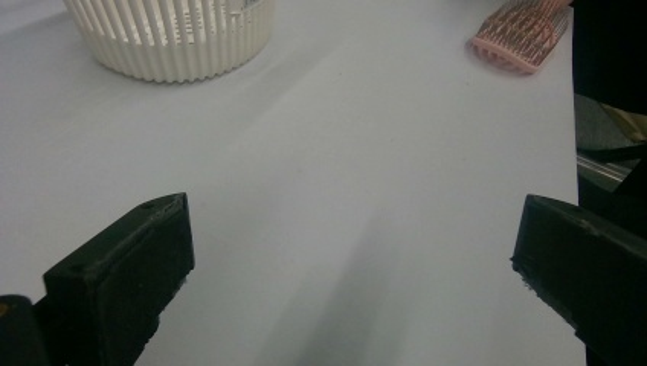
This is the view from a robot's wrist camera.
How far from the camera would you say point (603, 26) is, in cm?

That's 105.9cm.

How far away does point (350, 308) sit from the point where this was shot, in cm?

Estimated at 15.8cm.

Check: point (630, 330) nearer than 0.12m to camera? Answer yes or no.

yes

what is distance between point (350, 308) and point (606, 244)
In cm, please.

Somewhere around 11.4cm.

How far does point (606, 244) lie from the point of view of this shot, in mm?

The camera is 64mm from point (606, 244).

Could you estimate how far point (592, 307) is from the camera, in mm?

67mm or so.

